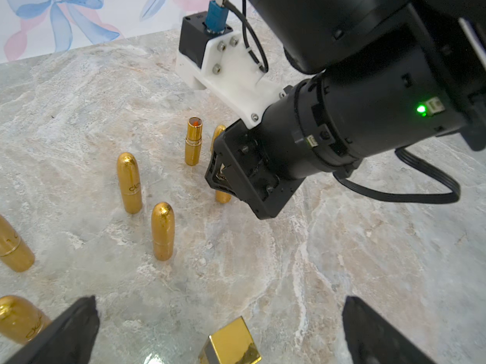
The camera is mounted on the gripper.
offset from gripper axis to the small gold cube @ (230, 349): 0.2 inches right and 2.7 inches down
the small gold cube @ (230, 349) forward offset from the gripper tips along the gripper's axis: 0.9 inches
